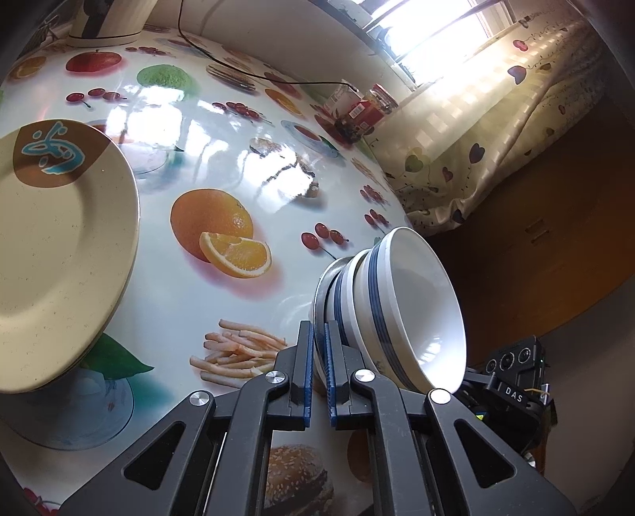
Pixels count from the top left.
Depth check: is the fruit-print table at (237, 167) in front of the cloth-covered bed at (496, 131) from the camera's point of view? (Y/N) Y
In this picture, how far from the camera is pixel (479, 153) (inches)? approx. 20.4 in
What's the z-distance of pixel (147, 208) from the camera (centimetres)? approx. 12.7 cm
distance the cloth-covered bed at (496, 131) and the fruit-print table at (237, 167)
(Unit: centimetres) approx. 67.9 cm
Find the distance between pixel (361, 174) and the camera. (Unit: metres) approx. 0.403 m
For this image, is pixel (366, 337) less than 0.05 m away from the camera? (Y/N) N
